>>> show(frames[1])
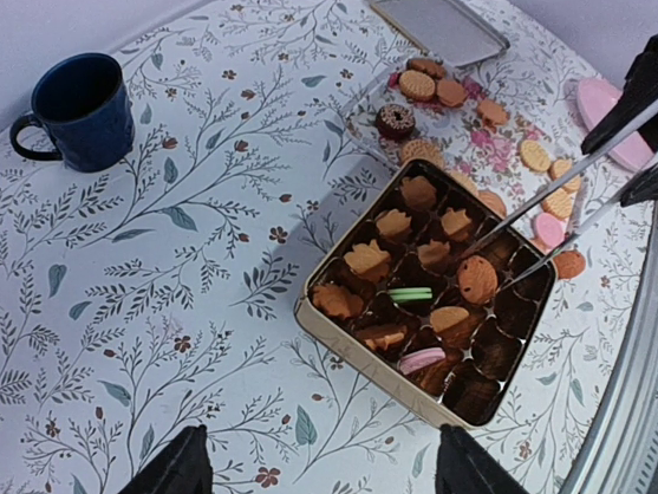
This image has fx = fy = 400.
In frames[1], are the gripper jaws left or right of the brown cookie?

Left

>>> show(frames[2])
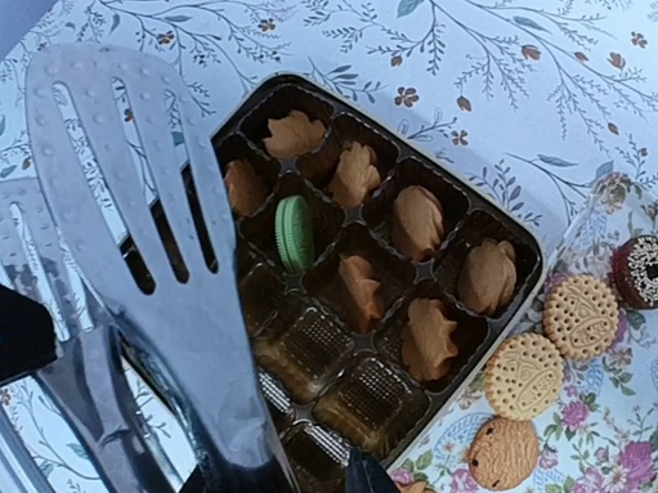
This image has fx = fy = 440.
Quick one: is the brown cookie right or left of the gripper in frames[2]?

Right

